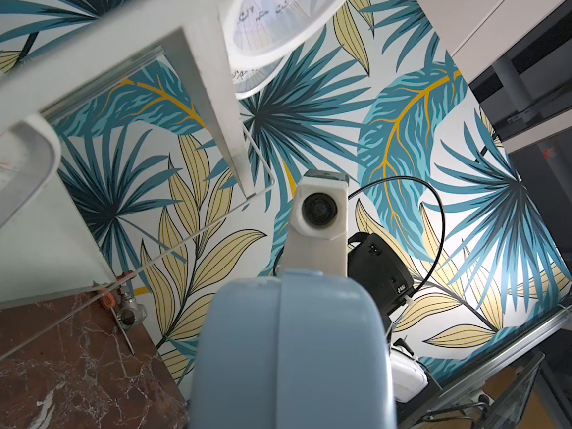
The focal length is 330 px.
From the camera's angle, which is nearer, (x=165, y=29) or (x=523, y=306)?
(x=165, y=29)

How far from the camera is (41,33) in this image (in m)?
0.641

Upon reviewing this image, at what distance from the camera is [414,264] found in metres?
0.805

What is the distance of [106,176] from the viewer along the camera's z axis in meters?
0.791

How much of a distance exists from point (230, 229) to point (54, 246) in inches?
20.70

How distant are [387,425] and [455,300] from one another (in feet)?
2.812

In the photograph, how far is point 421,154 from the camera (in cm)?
82.9

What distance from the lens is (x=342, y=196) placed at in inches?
8.16

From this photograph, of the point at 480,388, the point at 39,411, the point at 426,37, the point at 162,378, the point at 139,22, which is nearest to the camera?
the point at 139,22

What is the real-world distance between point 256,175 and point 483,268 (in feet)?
1.939

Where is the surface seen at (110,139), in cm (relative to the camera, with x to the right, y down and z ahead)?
(-42.1, -16.4, 80.1)

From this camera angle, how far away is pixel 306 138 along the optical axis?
822 millimetres

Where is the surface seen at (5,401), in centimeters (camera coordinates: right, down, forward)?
(-29.9, 18.6, 33.0)

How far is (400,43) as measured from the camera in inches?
33.75

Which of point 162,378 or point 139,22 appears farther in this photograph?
point 162,378

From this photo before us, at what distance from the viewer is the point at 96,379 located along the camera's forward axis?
1.566ft

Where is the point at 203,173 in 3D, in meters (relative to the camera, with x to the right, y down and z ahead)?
(-0.199, -0.090, 0.807)

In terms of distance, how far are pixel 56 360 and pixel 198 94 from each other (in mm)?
456

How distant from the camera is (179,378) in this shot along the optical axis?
75.7 centimetres

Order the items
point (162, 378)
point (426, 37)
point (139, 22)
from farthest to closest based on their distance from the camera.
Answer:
point (426, 37) → point (162, 378) → point (139, 22)

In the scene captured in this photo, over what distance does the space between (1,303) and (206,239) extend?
0.599m

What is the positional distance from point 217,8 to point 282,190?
0.719 metres

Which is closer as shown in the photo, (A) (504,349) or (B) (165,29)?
(B) (165,29)
